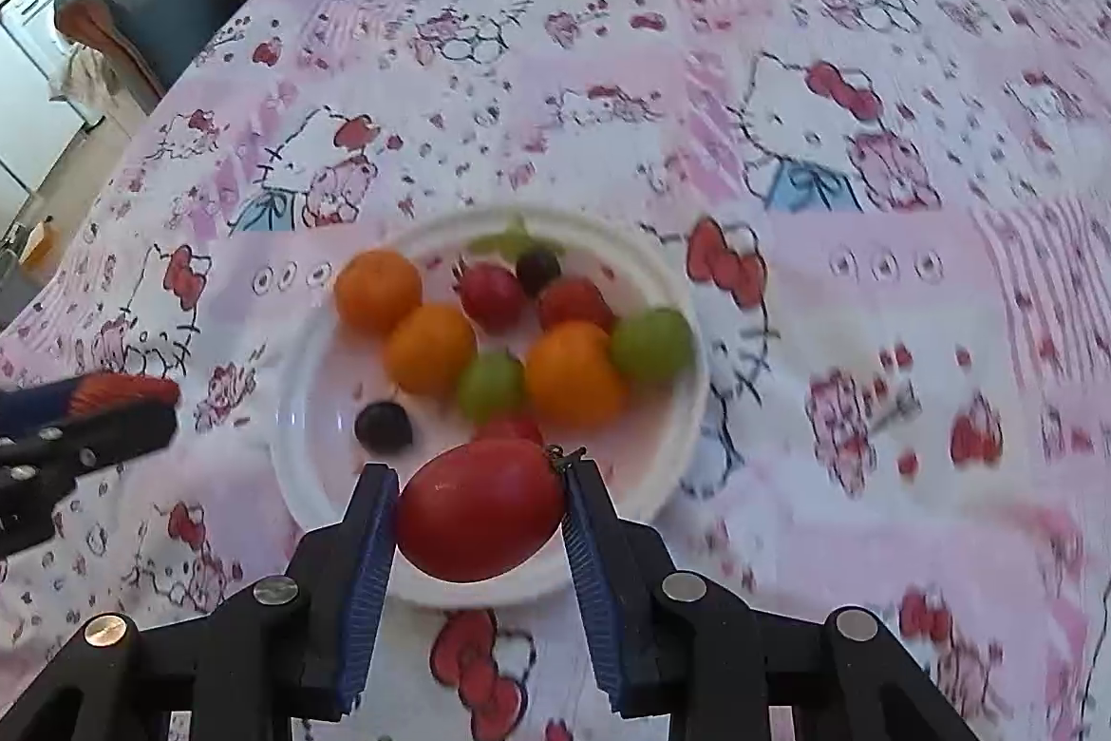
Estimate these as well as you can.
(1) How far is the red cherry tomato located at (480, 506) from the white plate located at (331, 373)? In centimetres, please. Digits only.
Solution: 20.2
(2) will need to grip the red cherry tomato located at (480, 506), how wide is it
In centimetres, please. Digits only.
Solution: 3.4
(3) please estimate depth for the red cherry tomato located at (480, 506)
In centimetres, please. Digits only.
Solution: 10.5
